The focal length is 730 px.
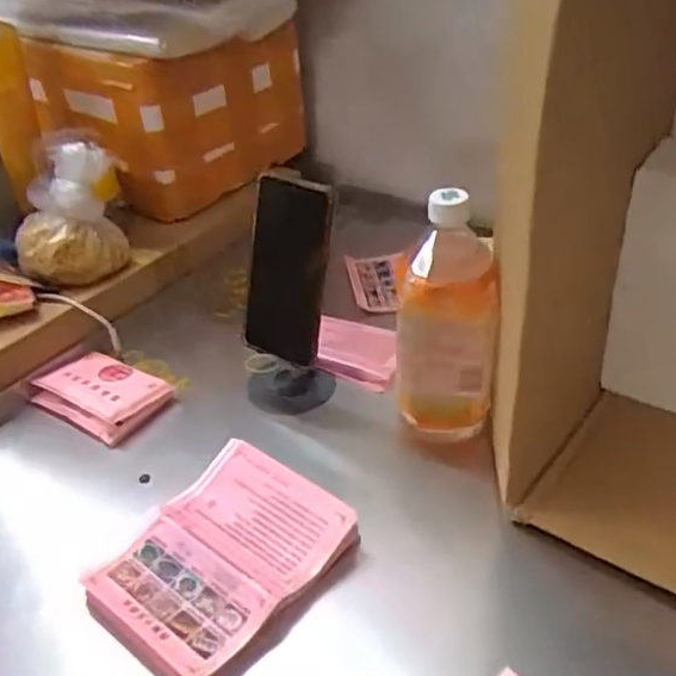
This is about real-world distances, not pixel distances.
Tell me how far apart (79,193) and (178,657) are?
461mm

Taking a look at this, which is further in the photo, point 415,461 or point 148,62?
point 148,62

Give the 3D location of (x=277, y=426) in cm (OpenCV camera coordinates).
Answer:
(-5.5, 7.9, 65.1)

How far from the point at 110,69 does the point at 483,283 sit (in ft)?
1.58

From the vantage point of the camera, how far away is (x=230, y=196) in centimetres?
86.8

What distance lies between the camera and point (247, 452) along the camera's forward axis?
575 mm

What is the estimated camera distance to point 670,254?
587mm

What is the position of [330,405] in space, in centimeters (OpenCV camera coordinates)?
(-0.6, 6.2, 65.7)

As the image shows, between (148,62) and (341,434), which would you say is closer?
(341,434)

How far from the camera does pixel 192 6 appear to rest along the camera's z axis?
732mm

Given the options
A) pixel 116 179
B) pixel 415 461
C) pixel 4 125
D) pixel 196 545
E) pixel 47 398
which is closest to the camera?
pixel 196 545

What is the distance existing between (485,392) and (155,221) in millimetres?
468

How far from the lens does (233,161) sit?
859 mm

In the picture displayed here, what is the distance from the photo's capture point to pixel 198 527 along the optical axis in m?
0.53

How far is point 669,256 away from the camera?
1.929ft

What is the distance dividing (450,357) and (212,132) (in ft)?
1.42

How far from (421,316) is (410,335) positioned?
0.057 ft

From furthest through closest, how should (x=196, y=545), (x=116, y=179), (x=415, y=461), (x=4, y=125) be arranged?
(x=116, y=179) > (x=4, y=125) > (x=415, y=461) > (x=196, y=545)

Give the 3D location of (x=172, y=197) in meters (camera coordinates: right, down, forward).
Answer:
(-0.189, -0.161, 0.834)

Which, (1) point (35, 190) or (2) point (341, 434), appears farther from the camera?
(1) point (35, 190)

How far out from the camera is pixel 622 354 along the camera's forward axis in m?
0.65

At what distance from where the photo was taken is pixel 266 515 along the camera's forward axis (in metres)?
0.54

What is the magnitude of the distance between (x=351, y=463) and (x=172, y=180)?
405 millimetres
